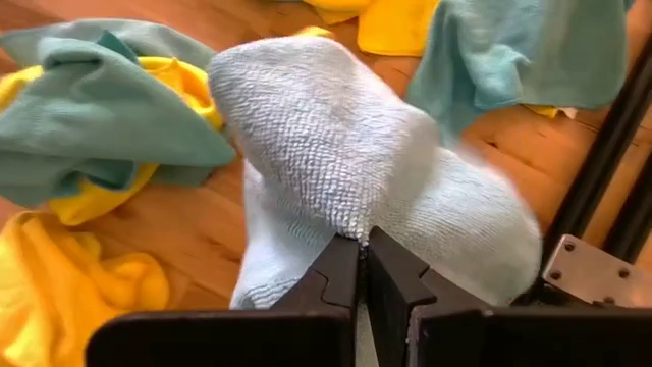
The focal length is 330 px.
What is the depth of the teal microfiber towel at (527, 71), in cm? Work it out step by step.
Actual size ≈ 19.4 cm
Opposite edges: (417, 71), (625, 71)
Apparent size = 625 − 417 = 208 px
Distance = focal length × actual size / apparent size = 330 × 19.4 / 208 = 30.8 cm
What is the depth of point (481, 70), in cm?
30.0
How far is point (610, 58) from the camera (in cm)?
30.3
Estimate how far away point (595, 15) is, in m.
0.281
